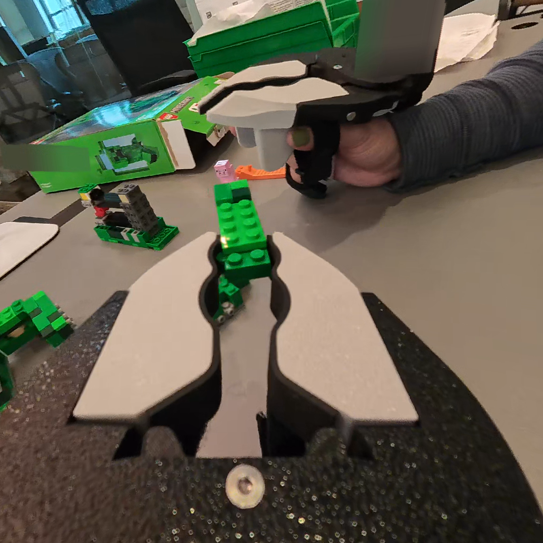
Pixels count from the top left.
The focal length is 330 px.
(1) Check whether the distance from the camera to the green angled build seen at (8, 346) exceeds 13 centimeters.
Solution: yes
(2) Length of the straight line joining the green plate seen at (157, 239) and the point at (105, 315)? Tell me briefly.
Solution: Just about 25 centimeters.
(3) Is the long green lego assembly seen at (238, 228) nearer to the camera than the green plate seen at (157, 239), or the other way round? Tell me briefly.
Solution: I'd say the long green lego assembly.
